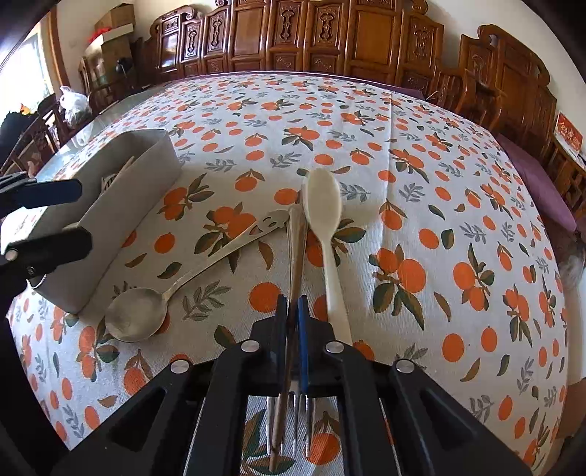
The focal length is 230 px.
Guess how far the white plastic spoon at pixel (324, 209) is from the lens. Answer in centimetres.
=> 17.2 cm.
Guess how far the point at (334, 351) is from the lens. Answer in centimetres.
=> 7.5 cm.
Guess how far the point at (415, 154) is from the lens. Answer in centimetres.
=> 24.3 cm.
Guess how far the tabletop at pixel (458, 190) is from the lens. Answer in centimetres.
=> 20.5 cm.
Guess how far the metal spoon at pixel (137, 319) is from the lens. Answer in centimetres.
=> 13.1 cm.
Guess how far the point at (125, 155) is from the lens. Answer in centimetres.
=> 22.4 cm.
